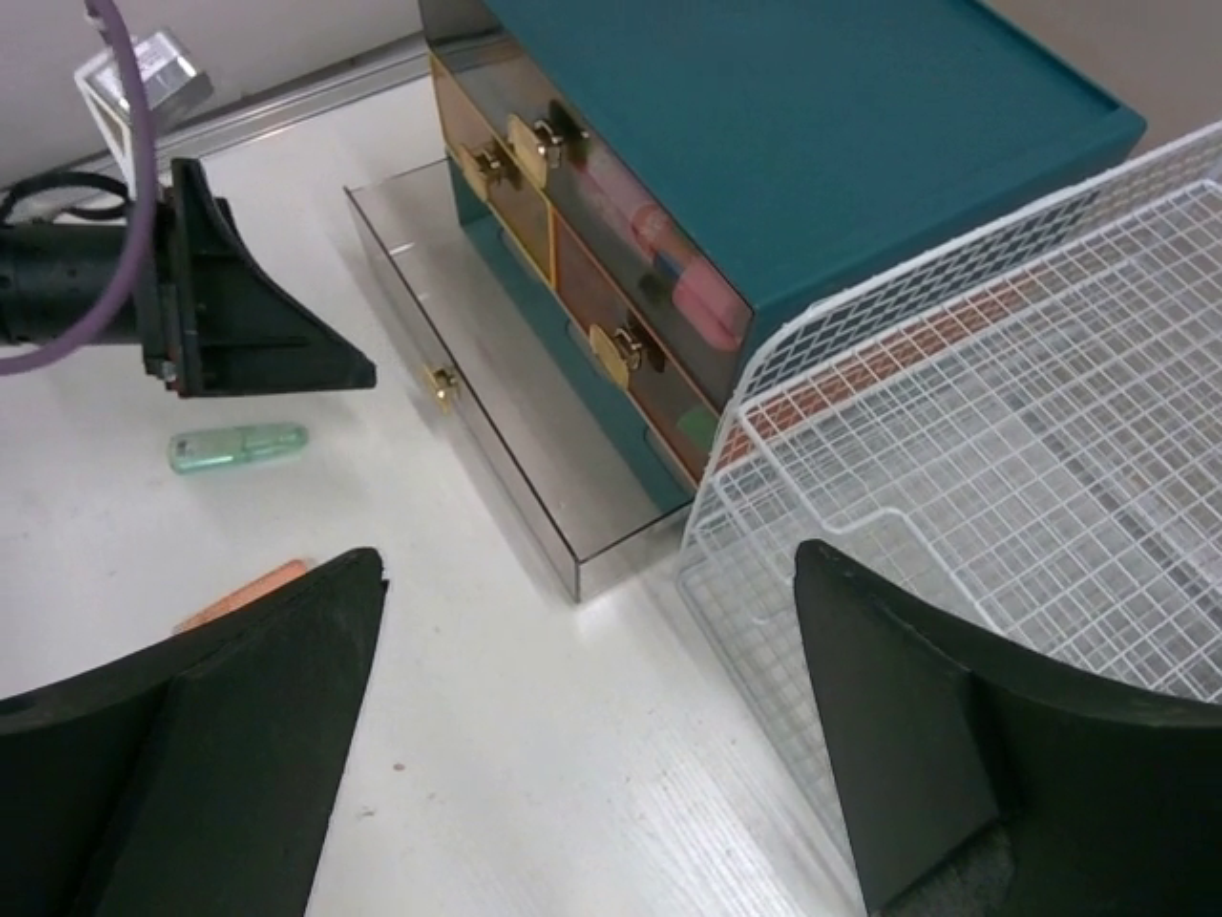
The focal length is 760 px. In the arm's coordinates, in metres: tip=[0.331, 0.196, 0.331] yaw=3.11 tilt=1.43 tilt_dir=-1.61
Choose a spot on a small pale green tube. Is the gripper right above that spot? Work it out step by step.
Small pale green tube: pixel (239, 446)
Going straight down, the gripper lands at: (567, 799)
Error right in the picture ≈ -0.221 m
Error up in the picture ≈ 0.210 m
Picture right, in the arm's axes = (cos(yaw), sin(yaw)) = (cos(3.11), sin(3.11)) = (-1.000, 0.032)
Picture up, in the arm's axes = (-sin(yaw), cos(yaw)) = (-0.032, -1.000)
Move = error right × picture right + error up × picture up = -0.221 × (-1.000, 0.032) + 0.210 × (-0.032, -1.000) = (0.214, -0.217) m
New position = tip + move = (0.331, 0.196) + (0.214, -0.217) = (0.545, -0.021) m
Length of the move = √(0.214² + (-0.217)²) = 0.305 m
Lined up (within 0.02 m)? 0.305 ≥ 0.02, so no
